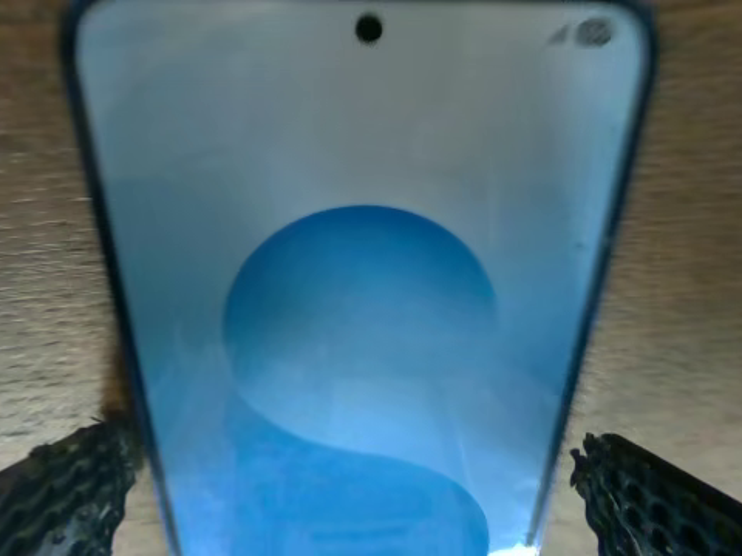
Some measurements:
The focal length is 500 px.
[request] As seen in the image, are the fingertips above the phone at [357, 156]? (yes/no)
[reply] No
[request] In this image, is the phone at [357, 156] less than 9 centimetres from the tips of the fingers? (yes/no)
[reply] Yes
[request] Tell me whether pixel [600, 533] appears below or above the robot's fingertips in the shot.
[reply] Below
